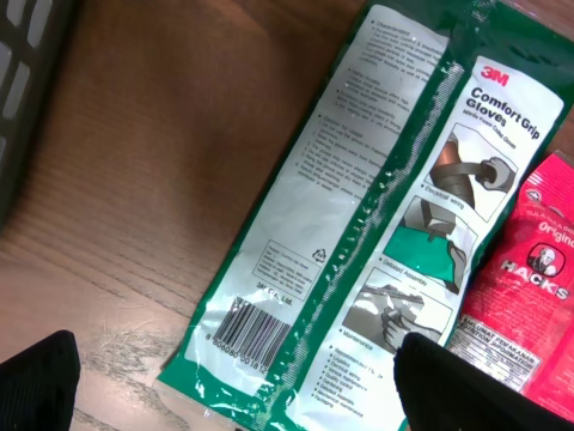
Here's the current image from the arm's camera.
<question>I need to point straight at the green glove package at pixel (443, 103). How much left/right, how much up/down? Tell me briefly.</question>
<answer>You'd go 12.2 cm to the right and 3.2 cm up.</answer>
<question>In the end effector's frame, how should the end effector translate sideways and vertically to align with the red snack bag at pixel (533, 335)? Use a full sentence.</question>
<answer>Move the gripper 16.4 cm to the right and 7.8 cm down.</answer>
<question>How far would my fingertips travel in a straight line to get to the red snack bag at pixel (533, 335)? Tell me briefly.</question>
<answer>Approximately 20.2 cm.</answer>
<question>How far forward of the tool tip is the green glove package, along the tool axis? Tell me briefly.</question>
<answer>16.0 cm.</answer>
